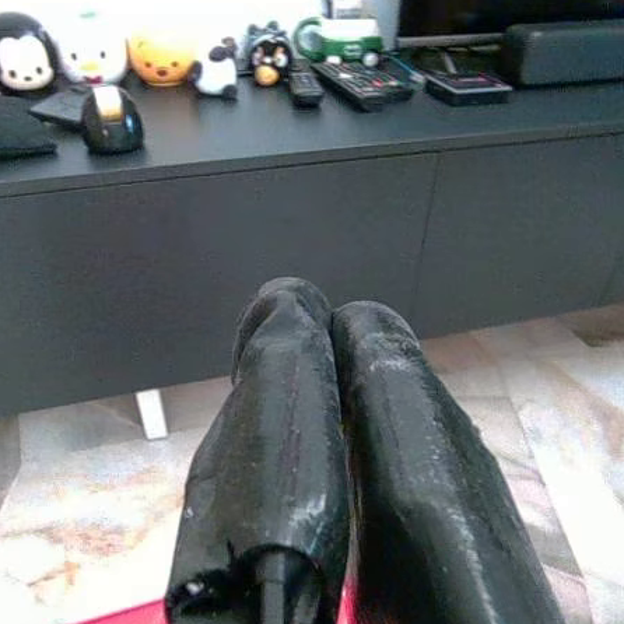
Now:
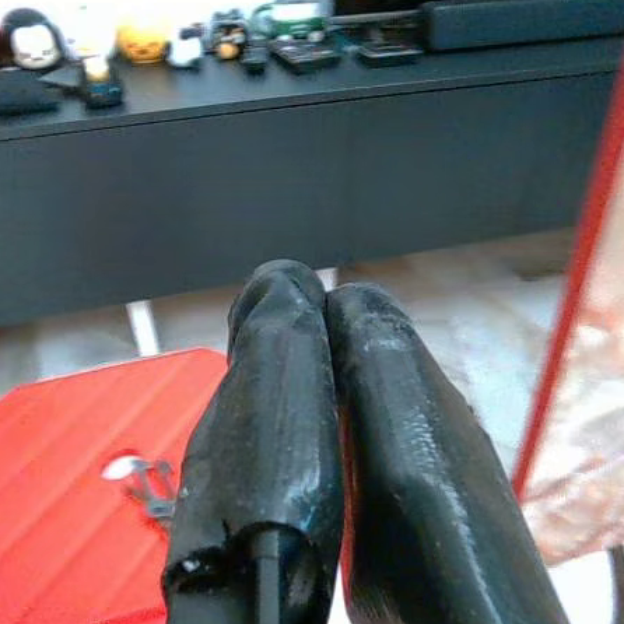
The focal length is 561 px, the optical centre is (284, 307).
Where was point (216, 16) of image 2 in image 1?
[251, 29]
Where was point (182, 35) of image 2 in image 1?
[213, 56]
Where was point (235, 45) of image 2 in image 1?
[278, 68]
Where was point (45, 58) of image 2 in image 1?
[37, 77]
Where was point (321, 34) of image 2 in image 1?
[376, 56]
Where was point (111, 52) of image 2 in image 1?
[122, 72]
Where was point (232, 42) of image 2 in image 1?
[275, 65]
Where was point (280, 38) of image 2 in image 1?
[329, 60]
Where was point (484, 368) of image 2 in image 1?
[558, 462]
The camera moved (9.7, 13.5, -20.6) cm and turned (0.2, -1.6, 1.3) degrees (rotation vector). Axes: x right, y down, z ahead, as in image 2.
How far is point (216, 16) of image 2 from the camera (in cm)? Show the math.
Match in image 1: (251, 29)
Lens distortion: small
Corrected for the turn = (251, 29) rotated by (-0.2, 1.6, -1.3) degrees = (260, 32)
Disparity in x = 260 - 216 = 44 px
Pixels from centre = 260 - 284 = -24 px
Depth = (focal length * move right - pixels from centre * move ahead) / disparity = (561 * 9.7 - (-24) * (-20.6)) / 44 = (5441.7 - 494.4) / 44 = 4947.3 / 44 = 112.4 cm
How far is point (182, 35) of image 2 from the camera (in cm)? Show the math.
Match in image 1: (213, 56)
Lens distortion: small
Corrected for the turn = (213, 56) rotated by (-0.2, 1.6, -1.3) degrees = (223, 61)
Disparity in x = 223 - 182 = 41 px
Pixels from centre = 223 - 284 = -61 px
Depth = (focal length * move right - pixels from centre * move ahead) / disparity = (561 * 9.7 - (-61) * (-20.6)) / 41 = (5441.7 - 1256.6) / 41 = 4185.1 / 41 = 102.1 cm
